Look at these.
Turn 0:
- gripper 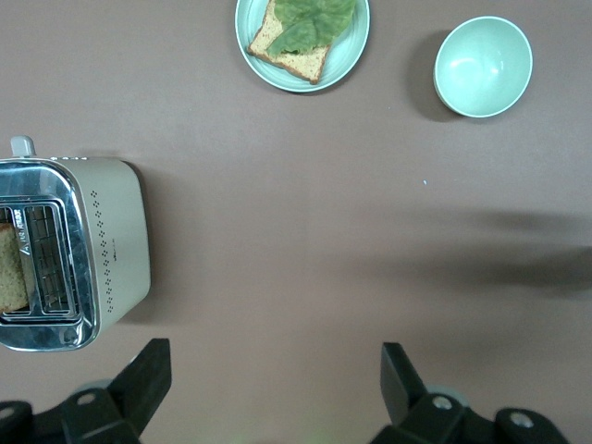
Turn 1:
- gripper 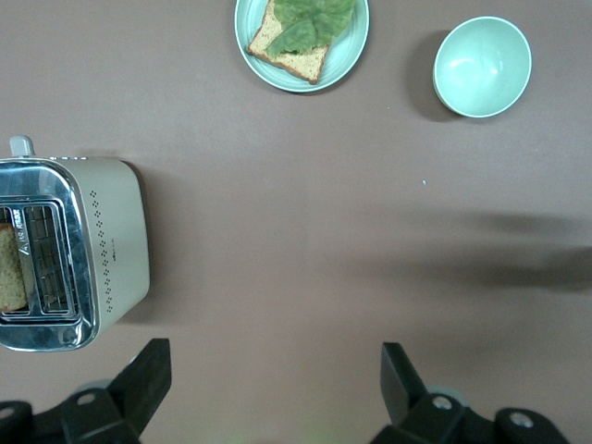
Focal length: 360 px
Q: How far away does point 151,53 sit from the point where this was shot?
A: 56 centimeters
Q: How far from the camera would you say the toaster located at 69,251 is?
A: 44 centimeters
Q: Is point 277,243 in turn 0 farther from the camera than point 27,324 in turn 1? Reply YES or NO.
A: YES
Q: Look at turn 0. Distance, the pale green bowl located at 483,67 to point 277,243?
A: 42 centimeters
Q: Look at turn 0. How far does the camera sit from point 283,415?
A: 67 centimeters
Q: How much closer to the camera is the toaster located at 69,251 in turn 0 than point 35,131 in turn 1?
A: 15 centimeters
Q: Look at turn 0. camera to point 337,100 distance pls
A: 57 centimeters
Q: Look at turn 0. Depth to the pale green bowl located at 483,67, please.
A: 54 centimeters
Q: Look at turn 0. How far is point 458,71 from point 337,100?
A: 19 centimeters
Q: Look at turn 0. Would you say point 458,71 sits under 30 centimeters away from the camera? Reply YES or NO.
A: NO
